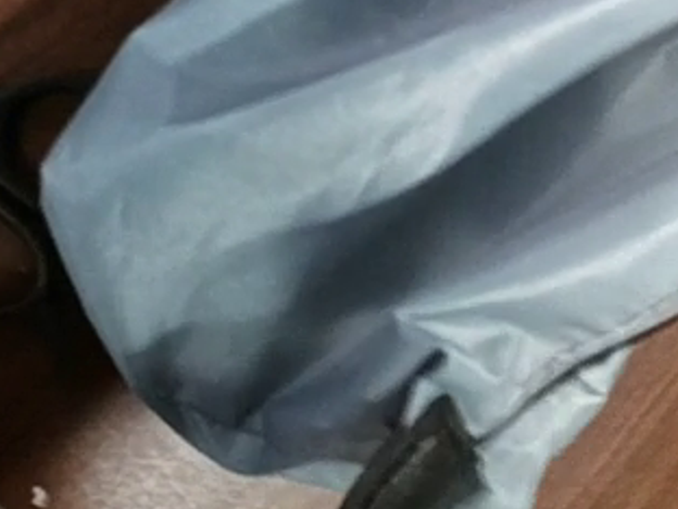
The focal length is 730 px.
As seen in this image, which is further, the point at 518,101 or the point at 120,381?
the point at 120,381

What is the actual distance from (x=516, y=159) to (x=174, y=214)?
60mm

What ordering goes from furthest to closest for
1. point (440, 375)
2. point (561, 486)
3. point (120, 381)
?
point (561, 486)
point (120, 381)
point (440, 375)

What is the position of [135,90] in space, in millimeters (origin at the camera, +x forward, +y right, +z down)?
(121, -35, -28)

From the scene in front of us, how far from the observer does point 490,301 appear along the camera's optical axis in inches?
4.36

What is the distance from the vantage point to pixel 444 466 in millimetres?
104

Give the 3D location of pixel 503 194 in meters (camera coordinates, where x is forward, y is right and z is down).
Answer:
(0.125, 0.029, -0.010)

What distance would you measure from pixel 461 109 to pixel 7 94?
0.286 ft

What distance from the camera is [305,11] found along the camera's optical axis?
5.29 inches

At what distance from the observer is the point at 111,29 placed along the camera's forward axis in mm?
140

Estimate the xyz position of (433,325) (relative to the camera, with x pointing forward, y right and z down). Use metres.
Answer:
(0.110, 0.014, 0.011)

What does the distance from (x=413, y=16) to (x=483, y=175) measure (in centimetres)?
3.7

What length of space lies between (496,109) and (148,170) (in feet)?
0.199

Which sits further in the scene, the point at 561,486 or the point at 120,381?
the point at 561,486

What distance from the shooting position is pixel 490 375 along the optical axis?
113 millimetres

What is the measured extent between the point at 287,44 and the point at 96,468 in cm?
9.7

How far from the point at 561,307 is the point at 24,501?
0.116 m

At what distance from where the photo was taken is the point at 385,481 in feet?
0.321

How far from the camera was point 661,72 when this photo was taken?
0.129 meters

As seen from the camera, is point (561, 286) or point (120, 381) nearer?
point (561, 286)

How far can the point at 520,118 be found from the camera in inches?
4.95

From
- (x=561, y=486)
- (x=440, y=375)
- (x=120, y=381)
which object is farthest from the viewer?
(x=561, y=486)

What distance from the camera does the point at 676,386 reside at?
0.704 feet
